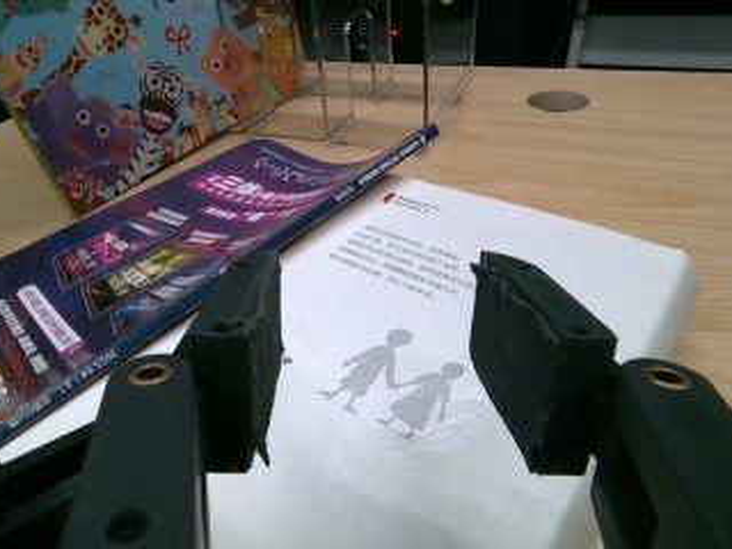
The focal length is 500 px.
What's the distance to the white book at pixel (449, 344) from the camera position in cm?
17.1 centimeters
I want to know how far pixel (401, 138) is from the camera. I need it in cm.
39.3 centimeters
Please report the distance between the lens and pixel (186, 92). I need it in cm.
39.6 centimeters
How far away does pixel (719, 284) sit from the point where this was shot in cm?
24.0 centimeters
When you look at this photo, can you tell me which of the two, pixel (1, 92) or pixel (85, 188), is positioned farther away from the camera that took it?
pixel (85, 188)
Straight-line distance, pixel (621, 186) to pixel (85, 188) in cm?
35.2 centimeters
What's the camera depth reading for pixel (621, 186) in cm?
31.5 centimeters
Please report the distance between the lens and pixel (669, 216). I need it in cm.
28.6 centimeters
